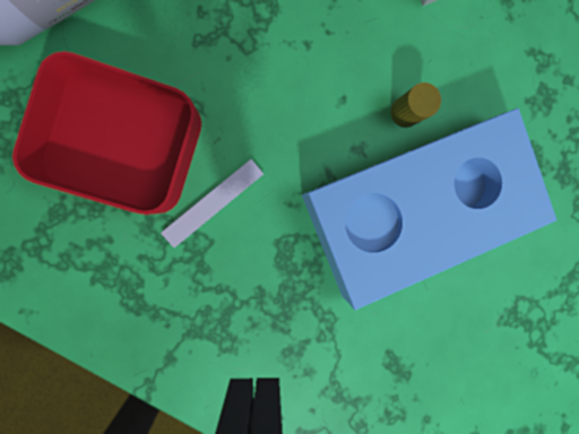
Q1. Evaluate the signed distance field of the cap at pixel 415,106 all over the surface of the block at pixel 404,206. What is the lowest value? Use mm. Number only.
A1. 14

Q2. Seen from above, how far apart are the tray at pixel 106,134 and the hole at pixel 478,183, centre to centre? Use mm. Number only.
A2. 212

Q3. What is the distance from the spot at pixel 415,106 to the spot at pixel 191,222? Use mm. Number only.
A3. 150

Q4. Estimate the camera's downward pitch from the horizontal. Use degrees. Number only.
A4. 84

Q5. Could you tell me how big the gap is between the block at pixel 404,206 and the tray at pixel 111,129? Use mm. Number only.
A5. 72

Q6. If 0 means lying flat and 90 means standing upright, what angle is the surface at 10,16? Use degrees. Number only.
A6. 79

